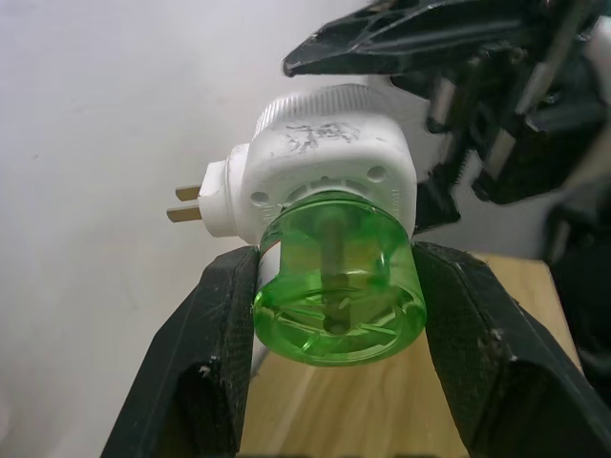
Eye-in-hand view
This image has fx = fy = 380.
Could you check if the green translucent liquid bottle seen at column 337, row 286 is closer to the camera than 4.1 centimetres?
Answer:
No
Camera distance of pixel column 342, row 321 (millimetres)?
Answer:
The estimated depth of pixel column 342, row 321 from the camera is 82 millimetres.
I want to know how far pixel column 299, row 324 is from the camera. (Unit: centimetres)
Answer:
Pixel column 299, row 324 sits 8.4 centimetres from the camera.
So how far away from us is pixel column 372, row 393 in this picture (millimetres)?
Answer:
The distance between the lens and pixel column 372, row 393 is 326 millimetres.
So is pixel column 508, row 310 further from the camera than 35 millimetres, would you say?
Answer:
Yes
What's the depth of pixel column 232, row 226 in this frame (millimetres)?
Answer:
In this image, the depth of pixel column 232, row 226 is roughly 116 millimetres.
